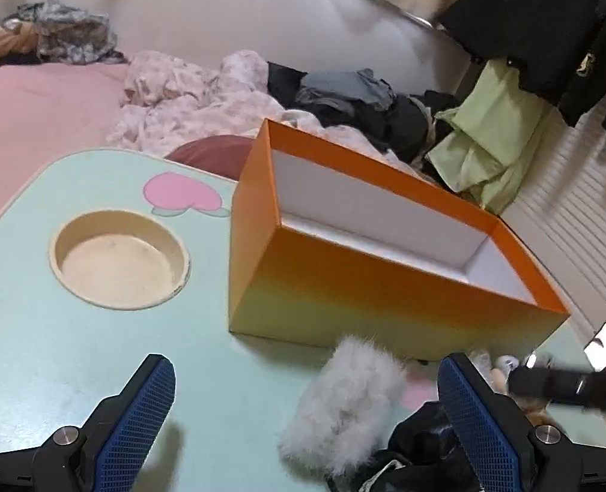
Question: What's the distance from my viewpoint to the mint table at (6, 359)? (in cm) Return JSON.
Answer: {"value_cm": 10.6}

Question: dist the mint table at (6, 359) to the spot at (98, 93)? (in cm) Return JSON.
Answer: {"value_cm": 96.9}

Question: Along the viewing direction, how far away is the spot at (546, 320)? (in cm) Return JSON.
Answer: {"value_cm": 21.0}

Question: Determine the distance from the spot at (390, 303) to the orange box at (391, 293). (in cm) Return JSON.
Answer: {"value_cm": 0.7}

Question: Which sits further from the lens, the spot at (48, 132) or the spot at (408, 285)? Return JSON.
Answer: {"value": "spot at (48, 132)"}

Question: Find the distance between the spot at (48, 132) and the spot at (546, 320). (in cm) Return JSON.
Answer: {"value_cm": 81.8}

